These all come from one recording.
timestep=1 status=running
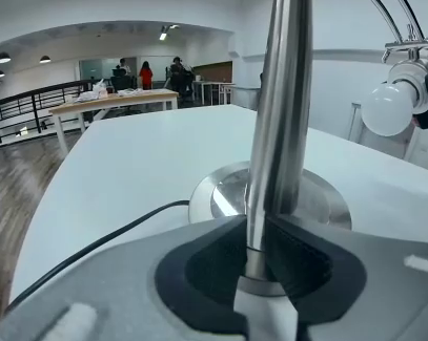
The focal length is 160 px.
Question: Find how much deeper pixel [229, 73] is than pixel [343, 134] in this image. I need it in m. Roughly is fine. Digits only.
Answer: 2.2

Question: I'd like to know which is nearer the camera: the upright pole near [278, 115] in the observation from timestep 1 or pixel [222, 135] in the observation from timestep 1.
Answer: upright pole near [278, 115] in the observation from timestep 1

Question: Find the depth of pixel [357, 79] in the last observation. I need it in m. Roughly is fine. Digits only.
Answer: 1.4

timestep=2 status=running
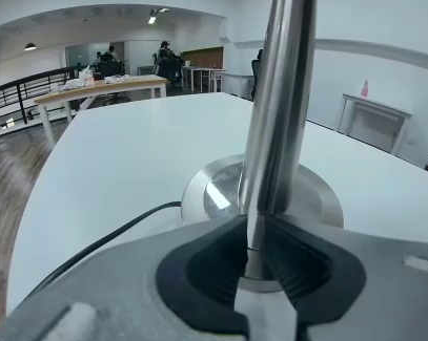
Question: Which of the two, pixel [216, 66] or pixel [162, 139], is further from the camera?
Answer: pixel [216, 66]

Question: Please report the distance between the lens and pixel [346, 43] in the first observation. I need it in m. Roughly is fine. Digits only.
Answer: 1.2

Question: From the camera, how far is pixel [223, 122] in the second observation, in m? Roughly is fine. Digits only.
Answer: 0.4

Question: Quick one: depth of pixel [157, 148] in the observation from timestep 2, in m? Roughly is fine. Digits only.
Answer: 0.3

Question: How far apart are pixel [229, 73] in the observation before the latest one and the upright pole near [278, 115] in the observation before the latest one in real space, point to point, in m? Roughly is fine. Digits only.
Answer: 4.9

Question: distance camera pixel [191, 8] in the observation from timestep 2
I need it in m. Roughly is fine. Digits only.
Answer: 2.4

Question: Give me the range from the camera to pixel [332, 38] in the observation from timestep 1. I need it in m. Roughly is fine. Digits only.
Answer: 1.4

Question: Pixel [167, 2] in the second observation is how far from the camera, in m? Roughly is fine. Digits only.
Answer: 2.2

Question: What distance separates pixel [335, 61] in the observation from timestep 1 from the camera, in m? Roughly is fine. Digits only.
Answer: 1.5

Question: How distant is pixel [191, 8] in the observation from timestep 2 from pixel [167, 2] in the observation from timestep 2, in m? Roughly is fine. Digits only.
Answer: 0.5

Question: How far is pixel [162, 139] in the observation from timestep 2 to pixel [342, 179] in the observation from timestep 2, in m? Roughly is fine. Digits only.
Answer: 0.3

